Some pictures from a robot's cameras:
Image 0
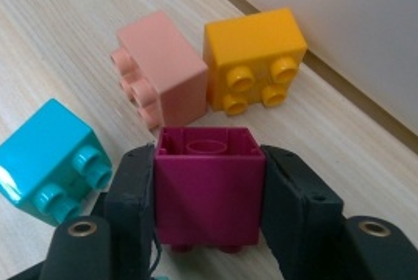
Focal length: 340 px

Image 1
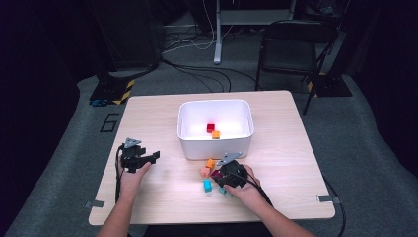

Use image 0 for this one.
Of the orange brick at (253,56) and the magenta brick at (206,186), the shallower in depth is the magenta brick.
